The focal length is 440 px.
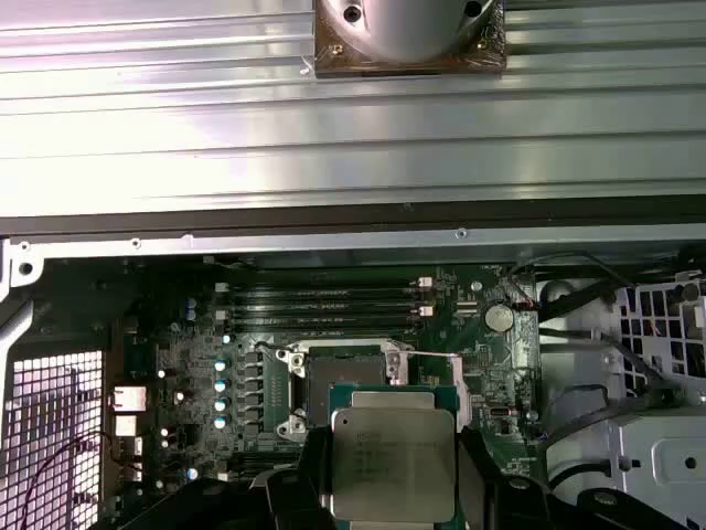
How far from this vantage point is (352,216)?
7.15 inches

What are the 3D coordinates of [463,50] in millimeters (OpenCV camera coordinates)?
(93, -184, 357)

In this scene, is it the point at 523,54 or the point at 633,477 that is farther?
the point at 523,54

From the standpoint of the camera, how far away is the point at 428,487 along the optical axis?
5.86 inches

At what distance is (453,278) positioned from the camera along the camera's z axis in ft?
1.071

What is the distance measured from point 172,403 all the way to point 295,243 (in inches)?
8.36

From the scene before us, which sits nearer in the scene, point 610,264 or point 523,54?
point 610,264

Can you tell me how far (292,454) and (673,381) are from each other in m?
0.256

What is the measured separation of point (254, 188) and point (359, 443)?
264mm

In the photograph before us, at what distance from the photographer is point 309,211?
0.182 metres

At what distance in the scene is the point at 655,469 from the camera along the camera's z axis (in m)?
0.231

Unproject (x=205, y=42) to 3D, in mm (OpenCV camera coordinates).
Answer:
(-127, -202, 380)

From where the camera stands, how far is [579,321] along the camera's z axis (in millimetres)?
336

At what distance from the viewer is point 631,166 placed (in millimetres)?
348

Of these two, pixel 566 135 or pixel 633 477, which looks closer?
pixel 633 477

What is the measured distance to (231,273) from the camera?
1.087ft

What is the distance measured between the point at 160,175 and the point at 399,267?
21.8cm
